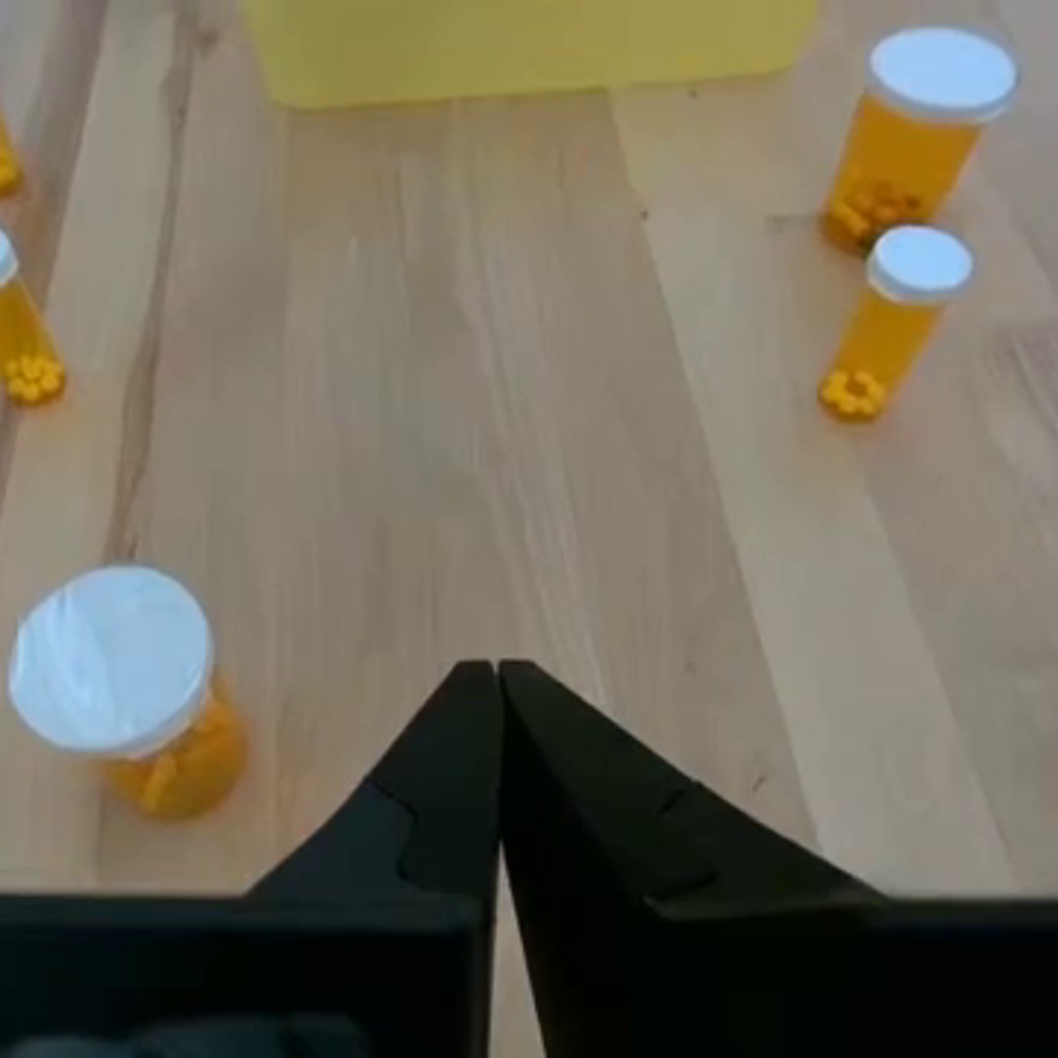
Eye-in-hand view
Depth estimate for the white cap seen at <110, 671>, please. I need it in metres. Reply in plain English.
Measured from the camera, the white cap seen at <110, 671> is 0.209 metres away.
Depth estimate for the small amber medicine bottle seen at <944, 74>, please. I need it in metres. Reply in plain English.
Measured from the camera, the small amber medicine bottle seen at <944, 74> is 0.306 metres away.
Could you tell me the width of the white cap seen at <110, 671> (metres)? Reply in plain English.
To fit around the white cap seen at <110, 671>, the fingers should spread 0.045 metres.
